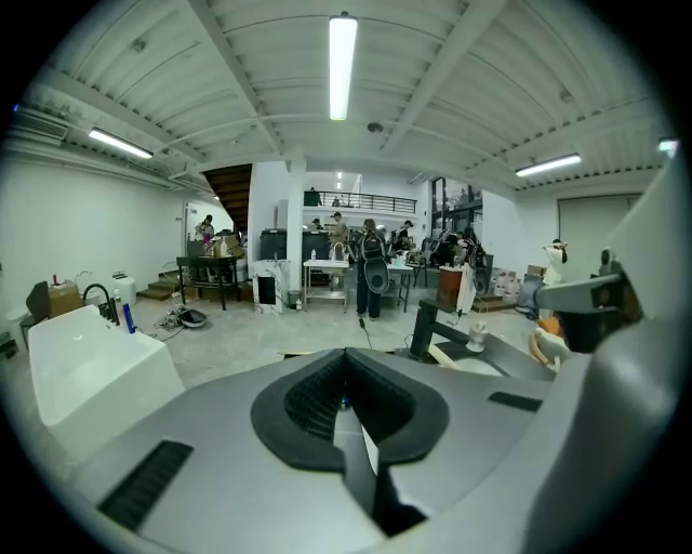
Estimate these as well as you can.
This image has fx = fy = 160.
<question>How far is the spot at [294, 341] from me, looking through this camera? Answer in feet.</question>
<answer>Roughly 5.7 feet.</answer>
<question>What's the depth of the spot at [382, 318] in this frame? Answer in feet.</question>
<answer>About 7.9 feet from the camera.</answer>
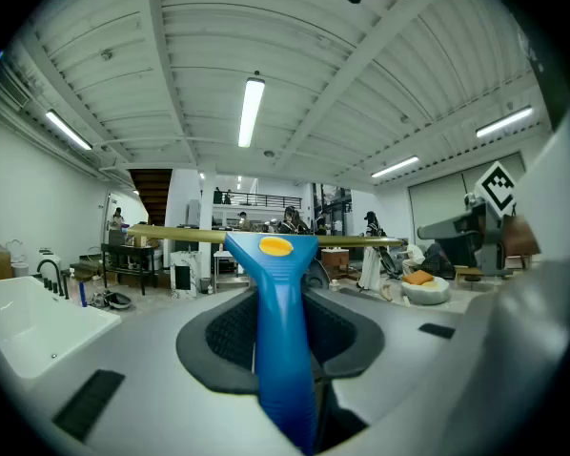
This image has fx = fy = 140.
<question>How far is the spot at [210, 133] from me, looking through this camera? Answer in feet.</question>
<answer>Roughly 6.5 feet.</answer>
<question>What's the depth of the spot at [396, 114] in this frame? Answer in feet.</question>
<answer>About 4.9 feet from the camera.</answer>
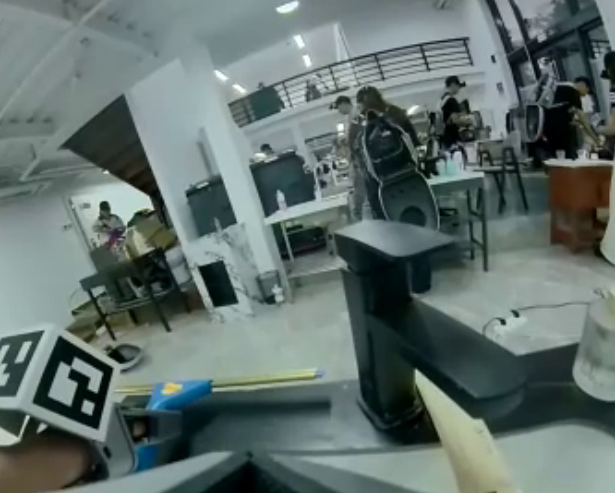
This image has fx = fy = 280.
<question>How far is the spot at [313, 277] from me, looking through this camera? Answer in feet.</question>
<answer>Roughly 9.7 feet.</answer>
<question>What's the depth of the spot at [217, 316] in this frame? Answer in feet.</question>
<answer>About 8.0 feet from the camera.</answer>
